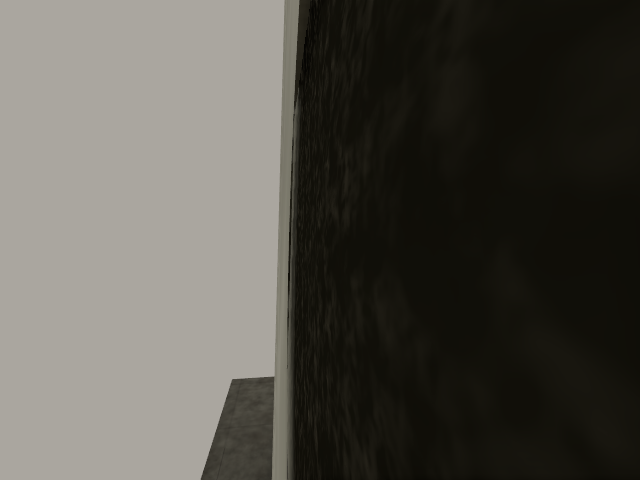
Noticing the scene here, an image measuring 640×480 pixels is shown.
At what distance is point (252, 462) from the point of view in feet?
5.64

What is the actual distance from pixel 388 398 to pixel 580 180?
21.4 cm

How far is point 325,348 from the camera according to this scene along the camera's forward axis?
0.50m

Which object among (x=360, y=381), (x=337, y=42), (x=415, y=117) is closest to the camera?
(x=415, y=117)

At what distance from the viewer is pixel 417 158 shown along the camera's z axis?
0.18 m

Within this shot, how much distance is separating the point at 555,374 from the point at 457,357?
2.06 inches

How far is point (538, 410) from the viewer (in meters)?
0.10

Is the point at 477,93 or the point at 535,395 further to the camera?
the point at 477,93

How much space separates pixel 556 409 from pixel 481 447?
0.05 meters

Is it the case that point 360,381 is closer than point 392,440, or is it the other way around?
point 392,440

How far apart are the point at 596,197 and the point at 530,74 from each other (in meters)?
0.06

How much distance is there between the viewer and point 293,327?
4.678ft

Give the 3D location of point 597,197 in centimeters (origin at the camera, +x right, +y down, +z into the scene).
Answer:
(8.9, -1.4, 8.0)

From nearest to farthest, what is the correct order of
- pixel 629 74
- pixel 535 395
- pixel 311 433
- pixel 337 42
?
pixel 629 74, pixel 535 395, pixel 337 42, pixel 311 433

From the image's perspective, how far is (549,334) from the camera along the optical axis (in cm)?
9.3

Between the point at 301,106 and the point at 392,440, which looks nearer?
the point at 392,440

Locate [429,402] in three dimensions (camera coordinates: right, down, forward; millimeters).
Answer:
(72, 107, 163)

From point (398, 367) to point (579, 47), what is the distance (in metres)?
0.21

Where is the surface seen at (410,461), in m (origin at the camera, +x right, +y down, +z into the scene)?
(0.067, 0.164, 0.184)

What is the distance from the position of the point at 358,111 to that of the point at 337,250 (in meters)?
0.21

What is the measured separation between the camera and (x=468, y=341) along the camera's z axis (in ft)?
0.43

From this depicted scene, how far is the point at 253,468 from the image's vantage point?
167.5 centimetres

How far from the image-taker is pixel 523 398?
10.2cm
